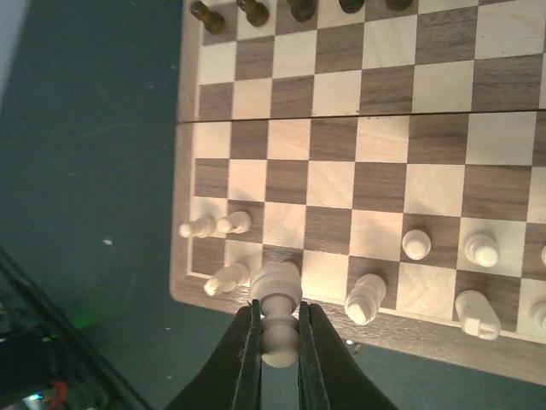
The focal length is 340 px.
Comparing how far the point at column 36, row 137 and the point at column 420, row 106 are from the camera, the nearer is the point at column 420, row 106.
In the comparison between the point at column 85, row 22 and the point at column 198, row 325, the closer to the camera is the point at column 198, row 325.
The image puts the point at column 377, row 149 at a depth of 20.4 cm.
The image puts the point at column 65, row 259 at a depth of 36.6 cm.
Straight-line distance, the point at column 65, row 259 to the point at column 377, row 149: 34.7 cm.
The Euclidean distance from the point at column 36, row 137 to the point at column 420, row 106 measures 40.8 cm.
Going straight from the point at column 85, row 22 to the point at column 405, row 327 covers 40.9 cm.
